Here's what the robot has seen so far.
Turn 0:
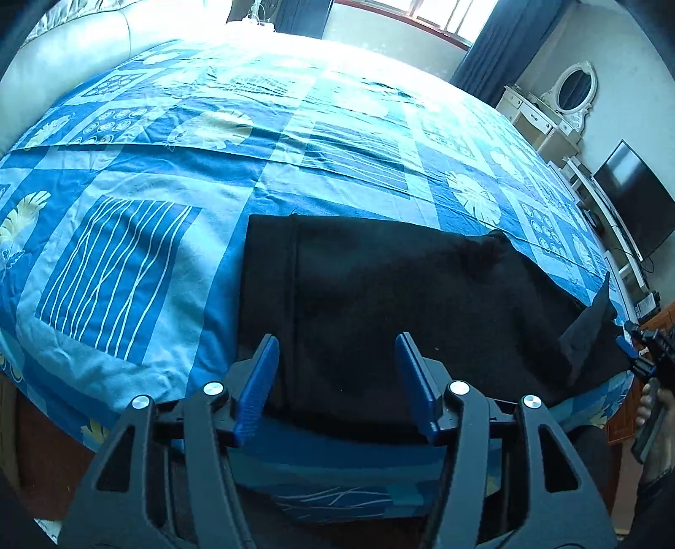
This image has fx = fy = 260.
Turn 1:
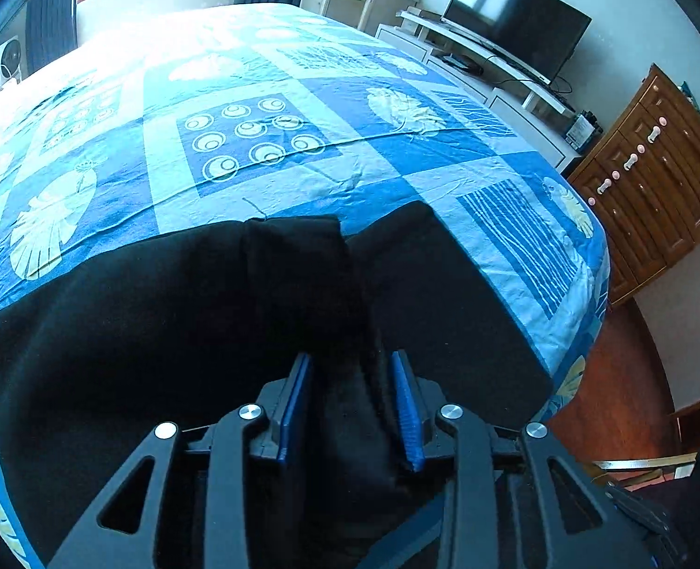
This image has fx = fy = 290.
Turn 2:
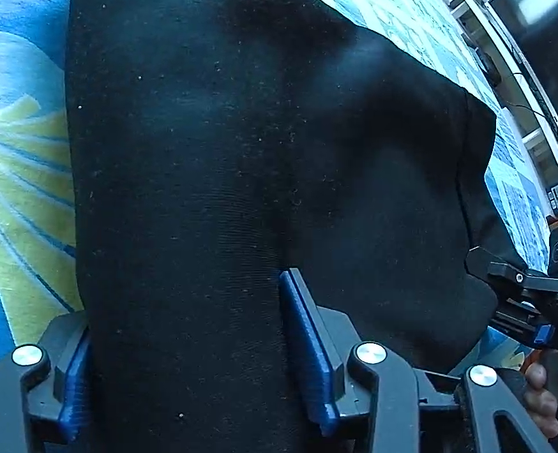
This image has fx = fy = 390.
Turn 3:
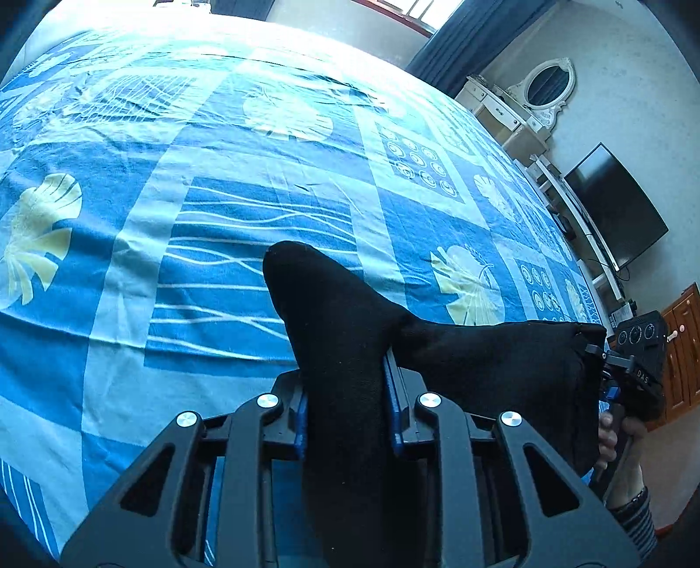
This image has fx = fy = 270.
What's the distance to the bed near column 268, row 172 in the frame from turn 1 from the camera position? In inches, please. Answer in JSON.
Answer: {"answer_in": 9.1}
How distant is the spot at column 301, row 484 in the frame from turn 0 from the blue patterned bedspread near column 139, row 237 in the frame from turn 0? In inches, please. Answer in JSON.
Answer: {"answer_in": 9.6}
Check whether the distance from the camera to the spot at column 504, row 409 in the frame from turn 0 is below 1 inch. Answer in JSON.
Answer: {"answer": false}
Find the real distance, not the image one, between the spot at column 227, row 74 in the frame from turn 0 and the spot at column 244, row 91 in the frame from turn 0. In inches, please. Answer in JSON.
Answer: {"answer_in": 5.9}
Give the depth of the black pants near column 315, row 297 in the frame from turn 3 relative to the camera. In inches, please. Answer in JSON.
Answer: {"answer_in": 4.6}
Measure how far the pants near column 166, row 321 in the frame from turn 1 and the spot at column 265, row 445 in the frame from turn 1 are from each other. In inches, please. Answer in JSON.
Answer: {"answer_in": 2.5}
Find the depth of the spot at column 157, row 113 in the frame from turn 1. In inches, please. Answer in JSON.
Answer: {"answer_in": 9.8}
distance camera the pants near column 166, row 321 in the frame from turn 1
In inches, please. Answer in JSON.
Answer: {"answer_in": 3.7}
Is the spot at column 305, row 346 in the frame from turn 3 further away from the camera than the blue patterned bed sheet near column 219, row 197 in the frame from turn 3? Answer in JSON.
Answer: {"answer": false}
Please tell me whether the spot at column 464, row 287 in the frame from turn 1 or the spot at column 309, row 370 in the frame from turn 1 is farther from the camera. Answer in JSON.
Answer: {"answer": "spot at column 464, row 287 in the frame from turn 1"}
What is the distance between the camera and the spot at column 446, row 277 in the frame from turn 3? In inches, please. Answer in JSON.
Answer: {"answer_in": 10.3}
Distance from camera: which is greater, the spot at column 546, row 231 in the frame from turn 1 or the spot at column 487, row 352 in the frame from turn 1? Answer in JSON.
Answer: {"answer": "spot at column 546, row 231 in the frame from turn 1"}
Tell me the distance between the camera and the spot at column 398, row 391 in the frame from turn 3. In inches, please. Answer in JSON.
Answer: {"answer_in": 3.3}
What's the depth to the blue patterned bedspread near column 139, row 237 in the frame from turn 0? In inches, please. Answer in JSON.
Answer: {"answer_in": 7.4}
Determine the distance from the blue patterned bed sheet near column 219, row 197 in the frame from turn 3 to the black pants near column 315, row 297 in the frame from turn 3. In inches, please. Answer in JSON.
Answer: {"answer_in": 5.3}
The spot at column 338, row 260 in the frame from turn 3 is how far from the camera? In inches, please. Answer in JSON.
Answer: {"answer_in": 8.2}
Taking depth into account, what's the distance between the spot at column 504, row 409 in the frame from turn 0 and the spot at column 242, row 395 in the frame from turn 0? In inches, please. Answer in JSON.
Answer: {"answer_in": 3.5}
